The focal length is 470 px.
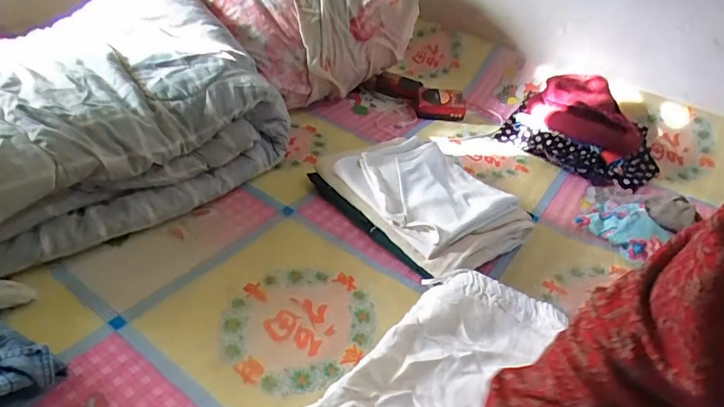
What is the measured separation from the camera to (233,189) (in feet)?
2.638

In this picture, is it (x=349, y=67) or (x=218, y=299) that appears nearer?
(x=218, y=299)

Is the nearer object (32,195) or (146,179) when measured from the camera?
(32,195)

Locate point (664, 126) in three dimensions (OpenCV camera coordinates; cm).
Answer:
(72.4, -18.4, 112.1)

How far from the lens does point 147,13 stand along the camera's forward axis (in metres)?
0.865

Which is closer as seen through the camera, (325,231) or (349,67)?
(325,231)

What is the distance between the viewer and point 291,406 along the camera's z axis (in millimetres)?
529

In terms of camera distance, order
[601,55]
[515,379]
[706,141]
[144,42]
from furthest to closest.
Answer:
[601,55] → [706,141] → [144,42] → [515,379]

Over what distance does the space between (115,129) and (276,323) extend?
35.5 centimetres

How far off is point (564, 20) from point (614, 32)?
0.135m

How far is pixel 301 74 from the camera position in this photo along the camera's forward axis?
1.013 m

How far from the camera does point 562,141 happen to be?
1038 millimetres

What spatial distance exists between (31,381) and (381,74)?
0.979m

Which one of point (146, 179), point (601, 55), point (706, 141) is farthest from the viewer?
point (601, 55)

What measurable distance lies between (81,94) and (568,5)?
1106mm

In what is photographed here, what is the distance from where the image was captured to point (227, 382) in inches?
21.40

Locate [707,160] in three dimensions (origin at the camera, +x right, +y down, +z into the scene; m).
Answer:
(0.804, -0.101, 1.088)

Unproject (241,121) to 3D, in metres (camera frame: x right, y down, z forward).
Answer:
(-0.204, -0.139, 0.794)

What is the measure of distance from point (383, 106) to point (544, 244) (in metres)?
0.539

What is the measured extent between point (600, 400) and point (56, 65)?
853 mm

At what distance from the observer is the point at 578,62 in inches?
48.00

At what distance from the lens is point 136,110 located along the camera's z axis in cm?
70.7

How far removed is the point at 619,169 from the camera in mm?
1016
